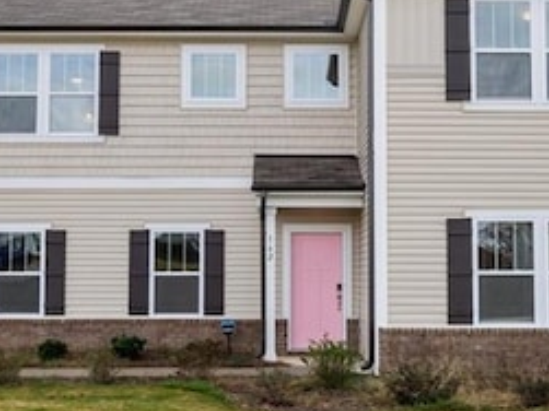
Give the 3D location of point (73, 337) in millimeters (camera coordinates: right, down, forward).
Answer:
(-3464, 2280, 14418)

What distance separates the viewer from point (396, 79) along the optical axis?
12252 millimetres

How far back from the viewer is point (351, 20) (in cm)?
1394

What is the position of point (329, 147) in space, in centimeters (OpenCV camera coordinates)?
(98, -104, 1485)

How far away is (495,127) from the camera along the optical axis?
12229 millimetres

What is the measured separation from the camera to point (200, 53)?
14.9 meters

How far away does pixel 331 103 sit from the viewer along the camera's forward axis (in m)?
14.9

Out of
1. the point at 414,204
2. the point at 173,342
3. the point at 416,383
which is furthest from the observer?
the point at 173,342

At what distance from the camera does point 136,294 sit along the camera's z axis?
47.4ft

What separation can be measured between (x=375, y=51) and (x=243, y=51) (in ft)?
11.0

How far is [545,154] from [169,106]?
6.50 m

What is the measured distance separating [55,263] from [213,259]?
8.96 ft

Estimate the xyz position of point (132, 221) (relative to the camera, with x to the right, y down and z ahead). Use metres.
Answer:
(-2.48, 0.29, 14.62)

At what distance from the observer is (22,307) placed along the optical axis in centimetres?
1453

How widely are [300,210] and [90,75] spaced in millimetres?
4455

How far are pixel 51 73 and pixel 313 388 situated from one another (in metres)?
7.64

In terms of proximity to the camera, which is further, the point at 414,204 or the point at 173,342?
the point at 173,342

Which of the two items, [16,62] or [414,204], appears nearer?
[414,204]

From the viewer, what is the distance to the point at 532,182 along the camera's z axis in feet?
39.9

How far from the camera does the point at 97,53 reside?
14838mm

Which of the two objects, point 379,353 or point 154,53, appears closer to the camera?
point 379,353

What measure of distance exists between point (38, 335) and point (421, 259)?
268 inches

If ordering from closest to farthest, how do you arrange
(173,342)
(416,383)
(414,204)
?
(416,383)
(414,204)
(173,342)
